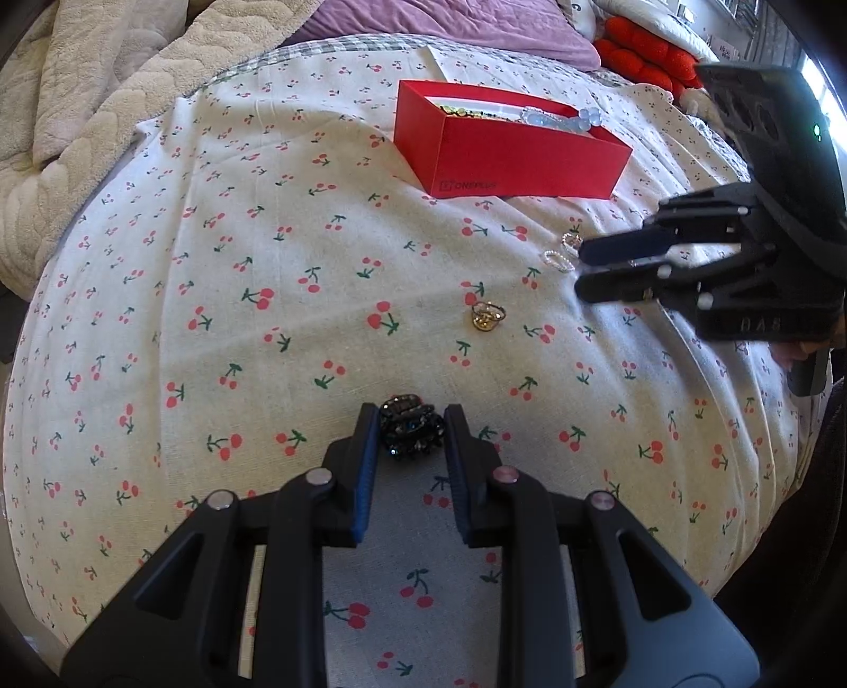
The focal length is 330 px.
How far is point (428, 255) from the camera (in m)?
0.17
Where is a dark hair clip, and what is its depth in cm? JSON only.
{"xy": [411, 429], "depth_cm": 11.2}
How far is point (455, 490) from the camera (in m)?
0.08
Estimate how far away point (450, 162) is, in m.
0.18
